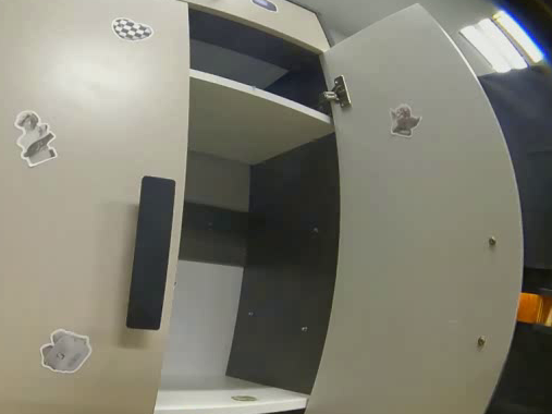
Give me the difference in range between pixel column 319, row 55 and pixel column 380, row 184, the first being farther.
[A] 7.5 cm
[B] 5.2 cm
[C] 10.7 cm
[D] 15.4 cm
[C]
camera to pixel column 196, row 53 distance pls
[A] 16.0 cm
[B] 36.2 cm
[C] 54.5 cm
[D] 24.1 cm
[C]
Please identify which of pixel column 136, row 32 and pixel column 306, row 154 is nearest the camera.
[A] pixel column 306, row 154
[B] pixel column 136, row 32
[B]
What is the distance between the camera and pixel column 243, row 101?
[A] 82.1 cm
[B] 45.7 cm
[C] 25.4 cm
[D] 147.4 cm
[B]
